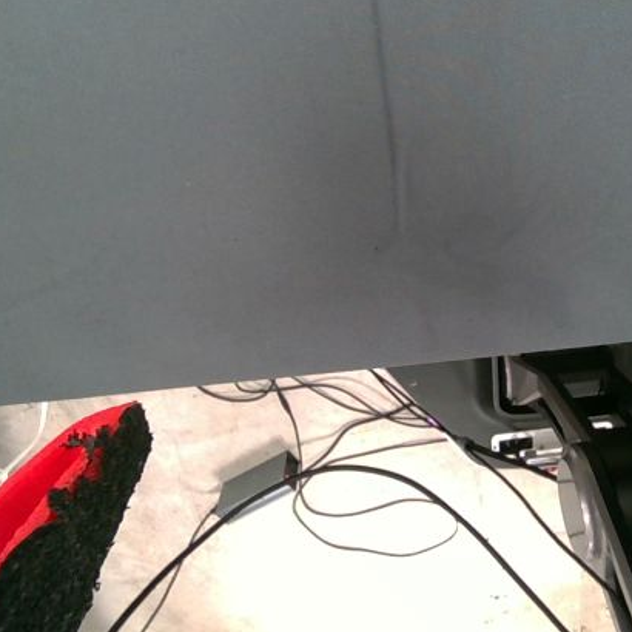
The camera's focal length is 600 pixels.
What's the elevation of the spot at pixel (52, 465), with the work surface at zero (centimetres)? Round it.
19
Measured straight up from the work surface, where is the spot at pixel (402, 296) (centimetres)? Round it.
0
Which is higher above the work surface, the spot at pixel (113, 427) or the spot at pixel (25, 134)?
spot at pixel (113, 427)
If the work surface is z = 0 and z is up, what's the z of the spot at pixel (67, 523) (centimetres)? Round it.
20
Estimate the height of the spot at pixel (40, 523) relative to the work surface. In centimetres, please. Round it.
20
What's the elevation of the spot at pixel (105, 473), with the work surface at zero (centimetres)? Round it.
19
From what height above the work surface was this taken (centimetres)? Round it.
25
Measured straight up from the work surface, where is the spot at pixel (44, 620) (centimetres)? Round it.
21
